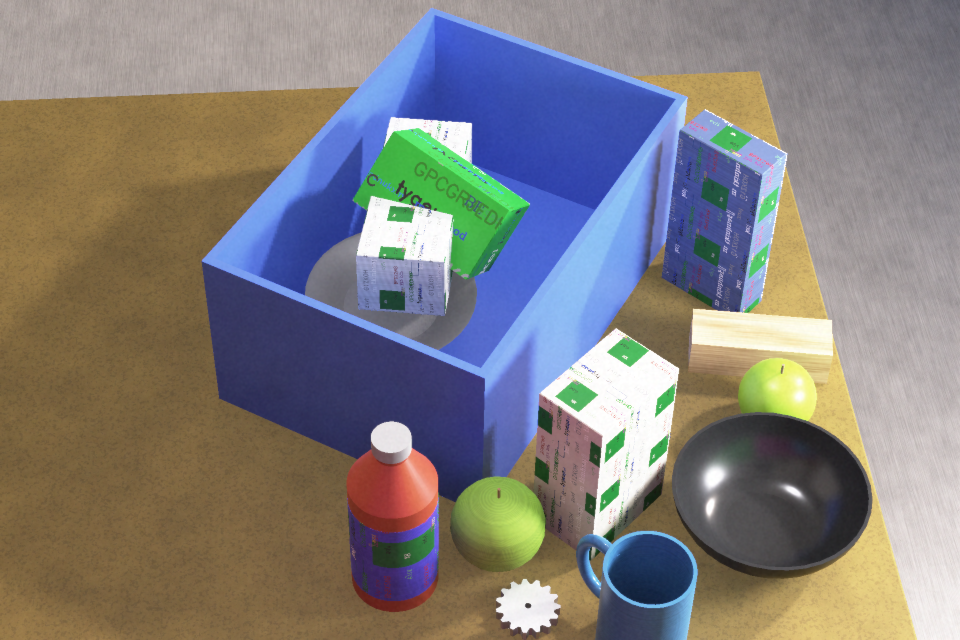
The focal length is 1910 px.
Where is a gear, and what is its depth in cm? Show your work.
Pixel: (527, 609)
Edge pixels: (496, 609), (559, 609)
Span in the image = 559 - 496 = 63 px
Actual span ≈ 5.0 cm
Depth = focal length · actual span / span in the image = 1910 · 5.0 / 63 = 151.6 cm
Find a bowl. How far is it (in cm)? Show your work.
Pixel: (771, 494)
Edge pixels: (675, 463), (865, 526)
Span in the image = √((865 - 675)² + (526 - 463)²) = 200 px
Actual span ≈ 16.0 cm
Depth = focal length · actual span / span in the image = 1910 · 16.0 / 200 = 152.8 cm
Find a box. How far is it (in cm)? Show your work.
Pixel: (722, 213)
Edge pixels: (671, 203), (774, 221)
Span in the image = √((774 - 671)² + (221 - 203)²) = 105 px
Actual span ≈ 9.4 cm
Depth = focal length · actual span / span in the image = 1910 · 9.4 / 105 = 171.0 cm
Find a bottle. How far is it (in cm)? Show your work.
Pixel: (393, 522)
Edge pixels: (348, 517), (437, 517)
Span in the image = 437 - 348 = 89 px
Actual span ≈ 6.8 cm
Depth = focal length · actual span / span in the image = 1910 · 6.8 / 89 = 145.9 cm
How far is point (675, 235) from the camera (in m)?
1.727
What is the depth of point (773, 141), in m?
1.909
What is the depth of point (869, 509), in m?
1.530
